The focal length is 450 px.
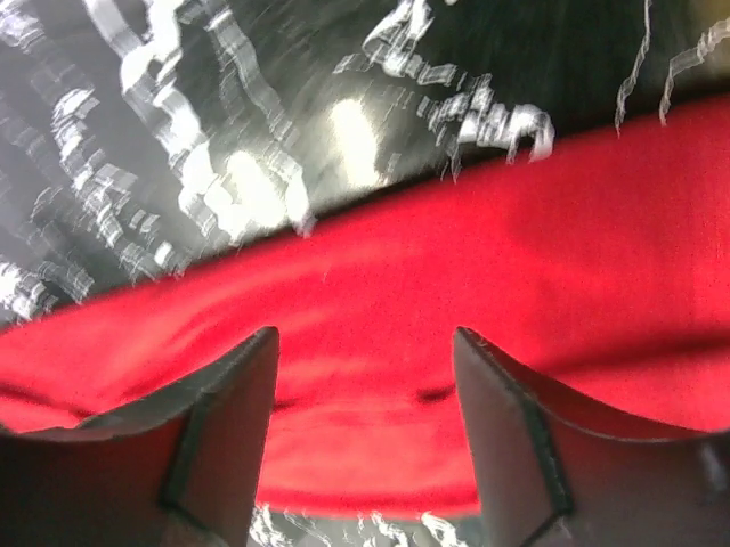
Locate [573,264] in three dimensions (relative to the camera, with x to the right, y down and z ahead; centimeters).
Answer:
(8.1, -0.5, 17.7)

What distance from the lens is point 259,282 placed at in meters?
0.232

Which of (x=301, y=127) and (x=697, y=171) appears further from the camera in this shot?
(x=301, y=127)

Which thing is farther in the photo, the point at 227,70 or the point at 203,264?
the point at 203,264

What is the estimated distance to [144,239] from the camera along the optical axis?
241mm

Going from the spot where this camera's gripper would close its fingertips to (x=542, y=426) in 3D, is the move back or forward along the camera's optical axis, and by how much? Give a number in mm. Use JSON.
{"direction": "back", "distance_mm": 75}

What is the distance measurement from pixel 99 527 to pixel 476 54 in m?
0.152

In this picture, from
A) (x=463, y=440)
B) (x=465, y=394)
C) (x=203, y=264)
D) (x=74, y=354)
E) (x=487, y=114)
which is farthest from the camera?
(x=74, y=354)

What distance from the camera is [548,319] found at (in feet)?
0.642

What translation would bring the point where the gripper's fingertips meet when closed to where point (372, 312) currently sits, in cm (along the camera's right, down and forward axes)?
(0.3, -0.2, 7.2)

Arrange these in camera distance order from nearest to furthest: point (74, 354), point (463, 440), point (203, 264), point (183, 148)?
point (183, 148), point (203, 264), point (463, 440), point (74, 354)

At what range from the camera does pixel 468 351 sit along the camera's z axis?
0.420ft

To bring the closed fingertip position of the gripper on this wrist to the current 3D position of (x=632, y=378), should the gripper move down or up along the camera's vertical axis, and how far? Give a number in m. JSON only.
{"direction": "down", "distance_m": 0.027}

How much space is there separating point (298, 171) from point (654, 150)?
0.131 meters

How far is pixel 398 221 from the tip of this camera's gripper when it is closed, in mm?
60

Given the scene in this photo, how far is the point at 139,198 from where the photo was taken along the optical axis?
0.733 feet

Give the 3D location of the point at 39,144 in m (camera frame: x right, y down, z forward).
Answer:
(-0.164, -0.067, 0.220)

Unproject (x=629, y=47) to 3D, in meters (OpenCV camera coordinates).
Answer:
(0.077, -0.068, 0.130)

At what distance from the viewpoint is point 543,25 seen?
0.437 feet

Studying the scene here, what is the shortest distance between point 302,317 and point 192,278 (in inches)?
2.67

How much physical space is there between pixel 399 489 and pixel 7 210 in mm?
315

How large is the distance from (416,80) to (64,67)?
152 millimetres

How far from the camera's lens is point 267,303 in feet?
0.782

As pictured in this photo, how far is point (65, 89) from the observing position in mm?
195

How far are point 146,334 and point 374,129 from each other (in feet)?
0.694

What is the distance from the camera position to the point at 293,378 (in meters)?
0.271
